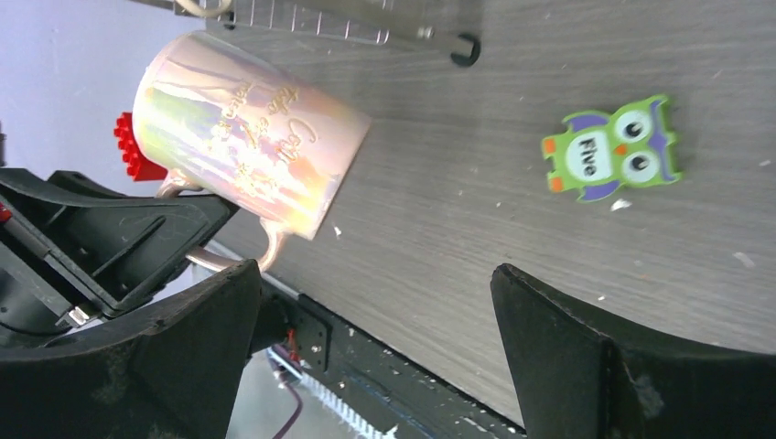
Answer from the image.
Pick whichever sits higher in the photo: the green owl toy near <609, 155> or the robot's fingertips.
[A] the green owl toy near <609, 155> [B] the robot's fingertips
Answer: A
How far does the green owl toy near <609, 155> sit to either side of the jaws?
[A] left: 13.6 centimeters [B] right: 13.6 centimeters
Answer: B
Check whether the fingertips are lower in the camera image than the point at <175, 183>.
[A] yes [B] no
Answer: A
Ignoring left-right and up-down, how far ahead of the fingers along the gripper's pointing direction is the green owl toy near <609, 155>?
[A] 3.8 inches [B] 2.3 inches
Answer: A
